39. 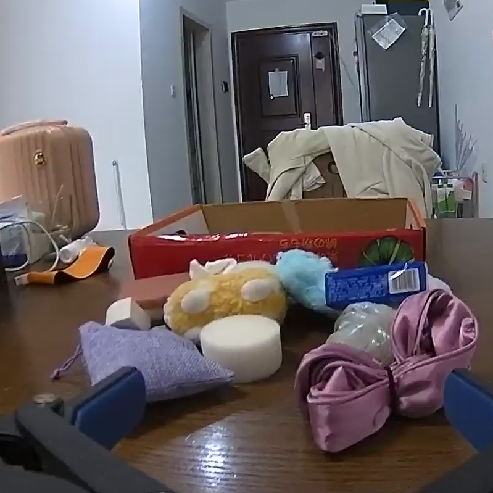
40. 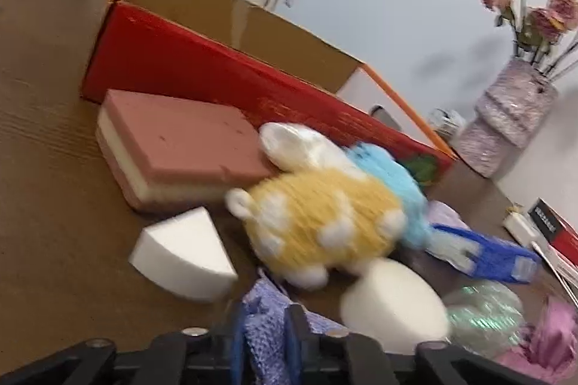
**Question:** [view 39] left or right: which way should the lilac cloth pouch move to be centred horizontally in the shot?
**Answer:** right

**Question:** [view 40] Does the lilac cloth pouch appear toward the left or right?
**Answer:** right

